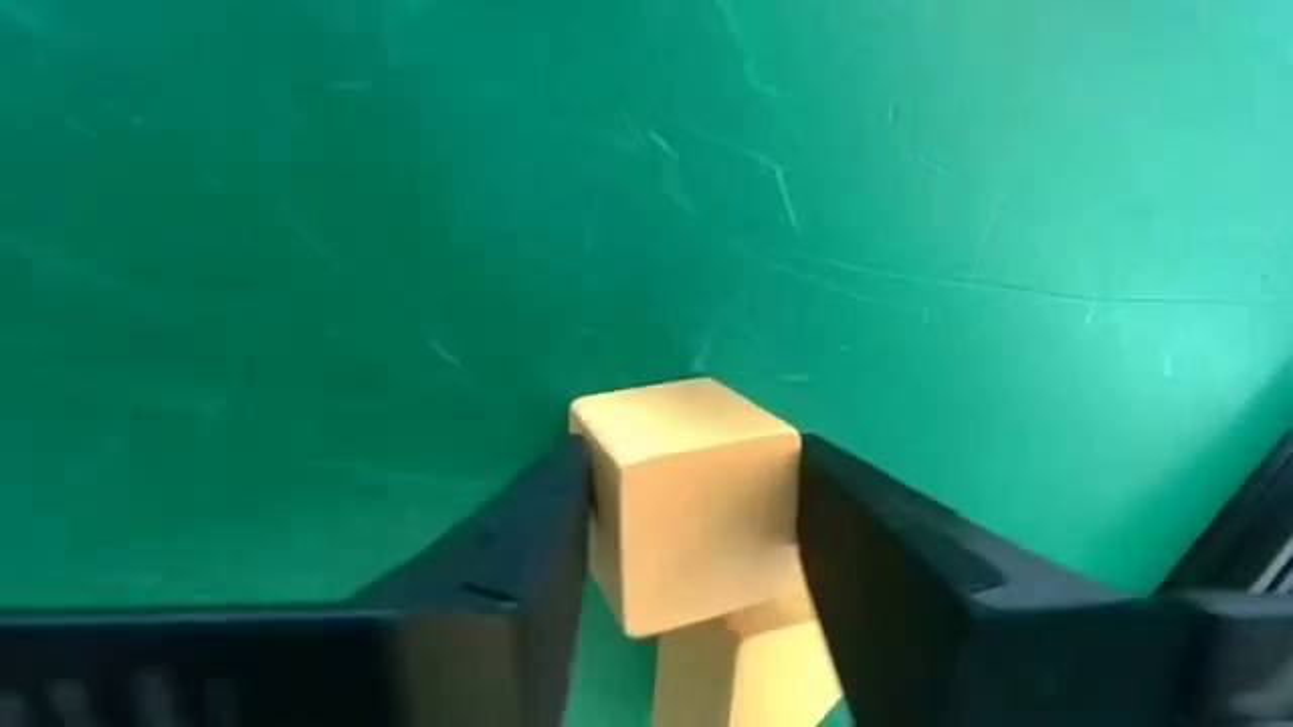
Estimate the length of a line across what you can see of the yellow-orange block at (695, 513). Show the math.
Real size ≈ 4.0 cm
Endpoints: (679, 383), (709, 617)
Size in pixels = √((709 − 679)² + (617 − 383)²) = 236 px
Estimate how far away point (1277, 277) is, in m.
0.183
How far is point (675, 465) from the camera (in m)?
0.092
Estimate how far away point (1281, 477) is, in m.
0.199
